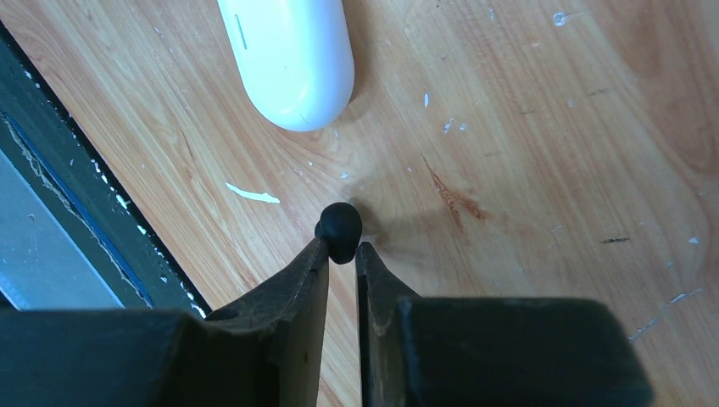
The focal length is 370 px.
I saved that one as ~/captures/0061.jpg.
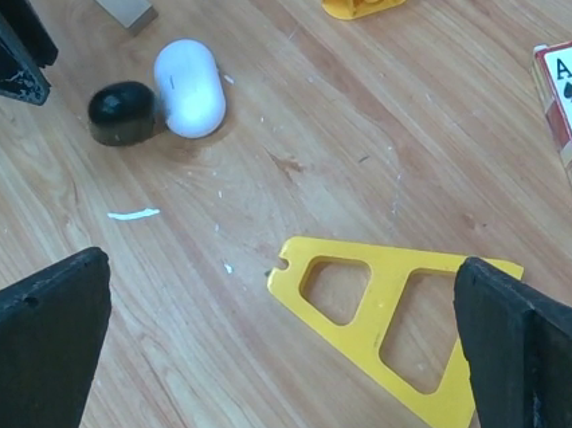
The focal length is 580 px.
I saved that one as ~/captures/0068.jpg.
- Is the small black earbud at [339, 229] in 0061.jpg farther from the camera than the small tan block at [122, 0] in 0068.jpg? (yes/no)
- No.
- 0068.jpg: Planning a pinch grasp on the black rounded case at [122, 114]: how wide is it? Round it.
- 4 cm.
